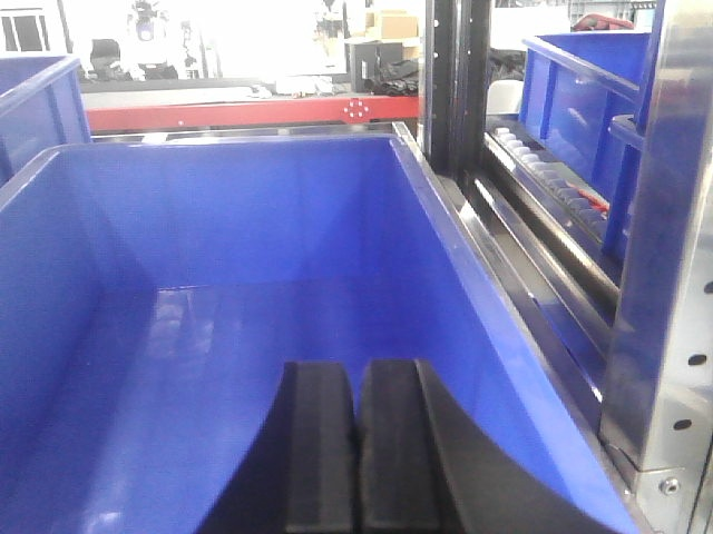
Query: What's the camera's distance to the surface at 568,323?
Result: Approximately 59.8 cm
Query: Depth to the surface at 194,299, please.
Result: Approximately 59.3 cm
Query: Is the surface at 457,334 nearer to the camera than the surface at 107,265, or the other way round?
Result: The surface at 457,334
